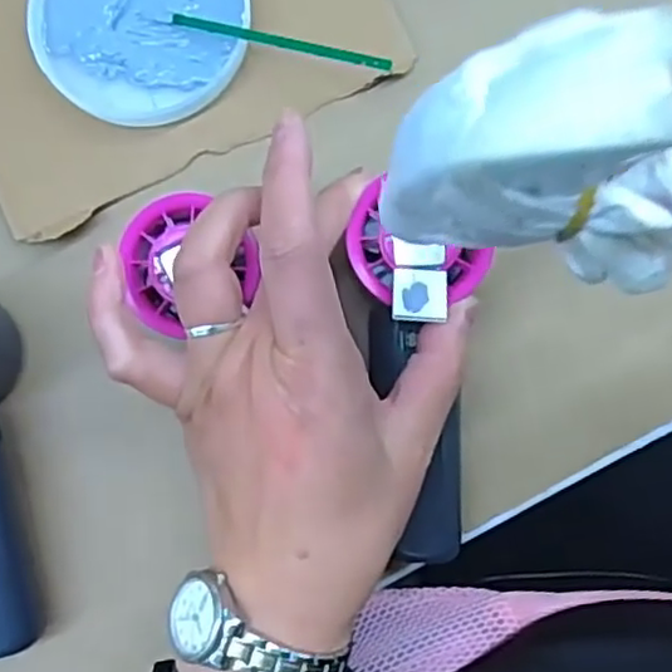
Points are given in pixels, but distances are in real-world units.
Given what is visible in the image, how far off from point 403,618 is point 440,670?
3.0 centimetres

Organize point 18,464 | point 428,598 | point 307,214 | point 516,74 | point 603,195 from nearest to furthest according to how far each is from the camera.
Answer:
1. point 516,74
2. point 603,195
3. point 307,214
4. point 18,464
5. point 428,598

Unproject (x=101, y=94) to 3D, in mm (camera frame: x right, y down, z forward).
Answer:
(-110, -113, 354)

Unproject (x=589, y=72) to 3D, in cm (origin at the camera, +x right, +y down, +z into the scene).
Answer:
(4.7, -4.9, 14.4)

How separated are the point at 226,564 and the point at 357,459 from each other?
0.063m

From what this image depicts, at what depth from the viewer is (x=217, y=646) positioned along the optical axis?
258mm

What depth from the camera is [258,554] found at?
262mm

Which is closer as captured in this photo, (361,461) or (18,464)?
(361,461)

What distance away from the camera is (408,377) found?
288mm

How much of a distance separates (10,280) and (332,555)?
7.94 inches

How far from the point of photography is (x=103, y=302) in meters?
0.268

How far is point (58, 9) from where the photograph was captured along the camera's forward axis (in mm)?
353

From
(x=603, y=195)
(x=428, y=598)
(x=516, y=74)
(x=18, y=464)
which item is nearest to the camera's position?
(x=516, y=74)

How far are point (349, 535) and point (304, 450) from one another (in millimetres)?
32

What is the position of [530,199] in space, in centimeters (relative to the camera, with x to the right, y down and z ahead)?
(4.4, -3.1, 17.6)

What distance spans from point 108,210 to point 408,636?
246mm

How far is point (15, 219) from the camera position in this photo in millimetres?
353

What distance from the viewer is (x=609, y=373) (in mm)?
368

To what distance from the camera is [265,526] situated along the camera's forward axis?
0.851 feet

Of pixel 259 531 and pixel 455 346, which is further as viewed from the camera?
pixel 455 346

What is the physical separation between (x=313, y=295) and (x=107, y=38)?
0.640 ft

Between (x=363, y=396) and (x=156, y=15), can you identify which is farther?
(x=156, y=15)

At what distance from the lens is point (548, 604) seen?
38.1 centimetres
